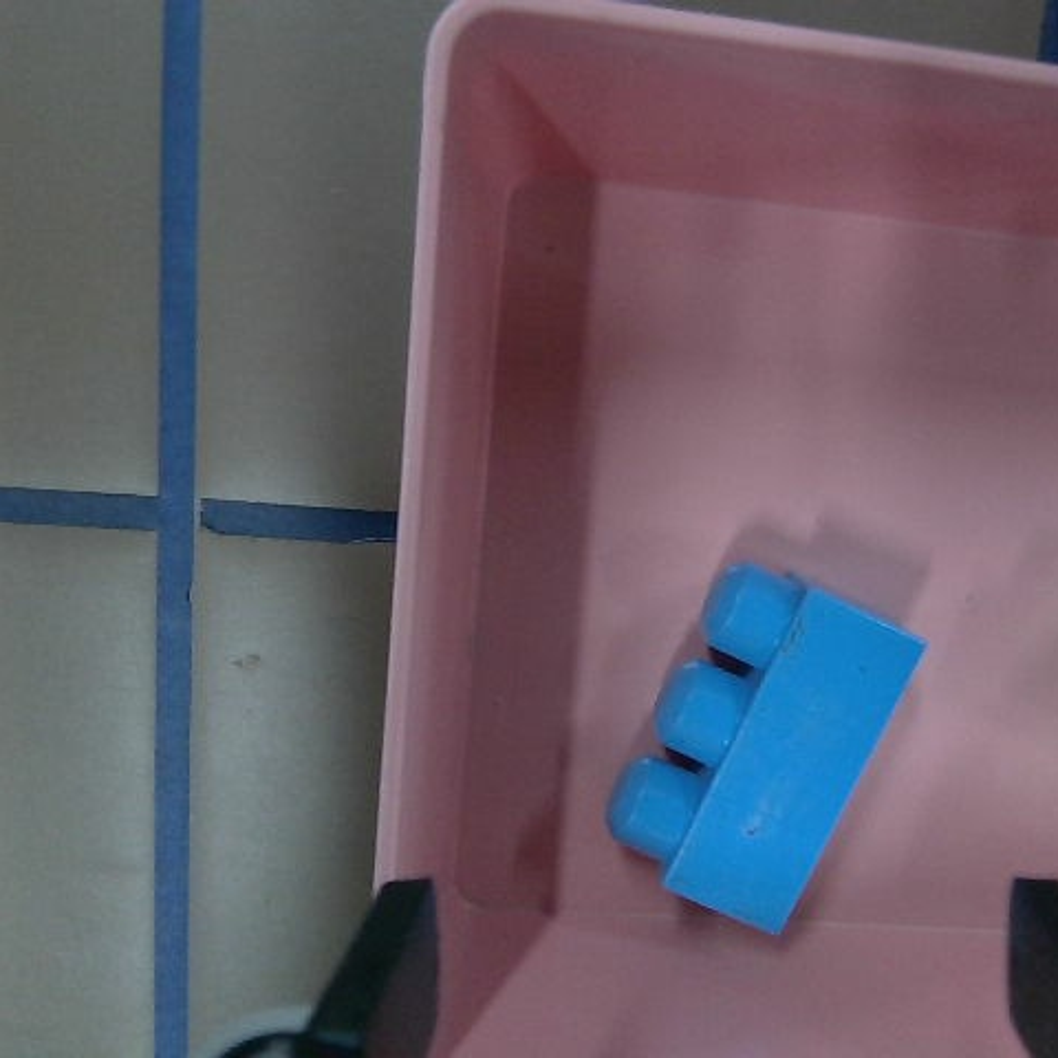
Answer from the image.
Can you tell how far the blue brick is from the camera? No need to be exact. Tell me briefly.

Maybe 29 cm.

Grasp planning: width of the blue brick? No need to be exact. Tell me briefly.

Around 6 cm, I'd say.

How long is the blue brick? No need to be exact. Tell me briefly.

Somewhere around 10 cm.

